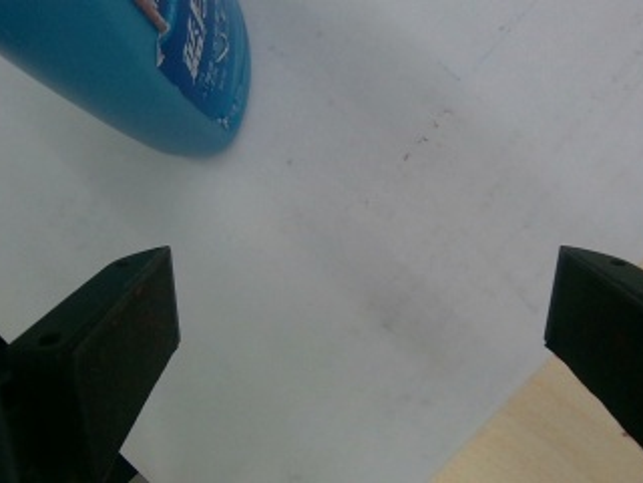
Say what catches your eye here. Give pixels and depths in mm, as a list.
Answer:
- wood strip [501,443]: 209 mm

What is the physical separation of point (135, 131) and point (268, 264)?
8.6cm

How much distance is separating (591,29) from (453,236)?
12.1cm

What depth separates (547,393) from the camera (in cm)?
20.8

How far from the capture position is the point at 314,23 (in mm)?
216

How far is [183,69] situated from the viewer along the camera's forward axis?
141 millimetres

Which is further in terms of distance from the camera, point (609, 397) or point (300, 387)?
point (300, 387)

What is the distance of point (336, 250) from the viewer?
21.4 centimetres

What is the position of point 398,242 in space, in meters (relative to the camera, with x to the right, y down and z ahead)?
(0.038, 0.000, 0.212)

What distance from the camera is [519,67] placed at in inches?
8.29

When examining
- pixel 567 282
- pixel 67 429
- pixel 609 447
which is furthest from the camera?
pixel 609 447

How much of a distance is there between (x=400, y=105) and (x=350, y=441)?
6.51 inches

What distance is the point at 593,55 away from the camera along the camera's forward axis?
20.9 centimetres

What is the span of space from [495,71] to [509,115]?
0.023 meters

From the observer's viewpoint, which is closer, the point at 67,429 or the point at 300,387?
the point at 67,429

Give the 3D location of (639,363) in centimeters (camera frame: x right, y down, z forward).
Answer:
(5.3, 2.0, 7.2)

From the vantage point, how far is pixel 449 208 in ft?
0.694

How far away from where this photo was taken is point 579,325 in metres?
0.087
